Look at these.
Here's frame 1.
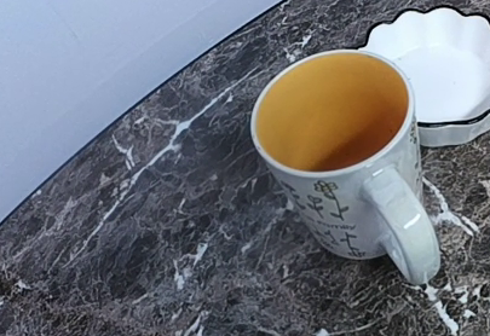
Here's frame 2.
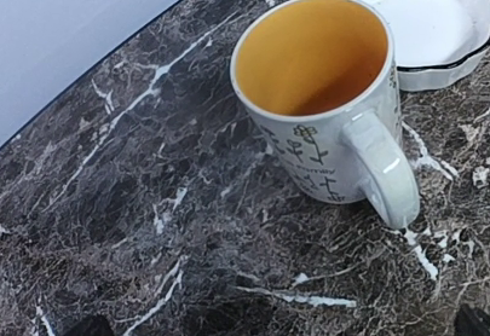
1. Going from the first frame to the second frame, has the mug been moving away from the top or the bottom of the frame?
the bottom
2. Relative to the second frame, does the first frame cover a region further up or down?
up
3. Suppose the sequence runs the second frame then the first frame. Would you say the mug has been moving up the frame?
no
